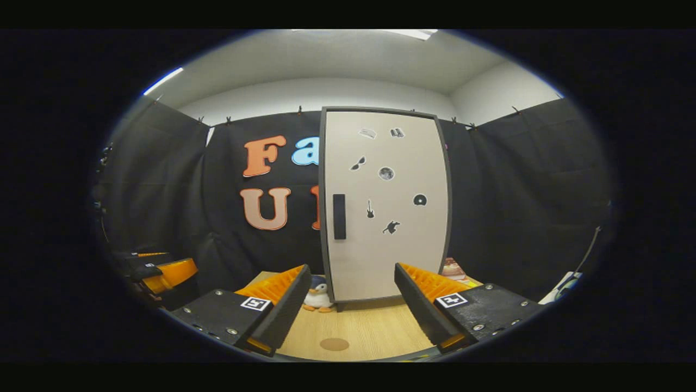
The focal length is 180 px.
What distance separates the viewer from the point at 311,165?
891 mm

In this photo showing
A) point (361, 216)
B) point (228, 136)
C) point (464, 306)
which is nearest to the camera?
point (464, 306)

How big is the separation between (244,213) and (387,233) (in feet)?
2.659

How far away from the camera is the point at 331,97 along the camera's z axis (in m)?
1.291

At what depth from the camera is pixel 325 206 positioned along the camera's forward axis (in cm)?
45.3

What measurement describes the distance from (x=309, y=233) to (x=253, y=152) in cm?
62.2

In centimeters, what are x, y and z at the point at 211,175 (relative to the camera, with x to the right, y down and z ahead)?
(-81.6, -16.8, 78.0)

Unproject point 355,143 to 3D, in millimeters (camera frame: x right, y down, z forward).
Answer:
(20, -184, 470)

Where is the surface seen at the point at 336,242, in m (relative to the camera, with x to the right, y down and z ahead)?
(-0.034, 0.130, 0.459)

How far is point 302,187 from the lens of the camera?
2.902ft

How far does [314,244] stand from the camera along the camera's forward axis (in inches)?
35.33

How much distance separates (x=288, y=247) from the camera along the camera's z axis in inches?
34.84

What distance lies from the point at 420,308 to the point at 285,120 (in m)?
1.129

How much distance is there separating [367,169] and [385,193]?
89 mm

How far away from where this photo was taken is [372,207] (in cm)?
46.4

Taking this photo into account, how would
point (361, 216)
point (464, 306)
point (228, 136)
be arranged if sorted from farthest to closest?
point (228, 136) → point (361, 216) → point (464, 306)

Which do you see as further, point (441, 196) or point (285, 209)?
point (285, 209)

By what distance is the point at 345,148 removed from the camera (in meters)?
0.465

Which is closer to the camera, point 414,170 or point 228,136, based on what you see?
point 414,170

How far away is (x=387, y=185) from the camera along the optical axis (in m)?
0.469

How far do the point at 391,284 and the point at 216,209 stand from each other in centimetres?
99.4

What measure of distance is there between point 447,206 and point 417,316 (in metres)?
0.483

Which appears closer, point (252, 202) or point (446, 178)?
point (446, 178)
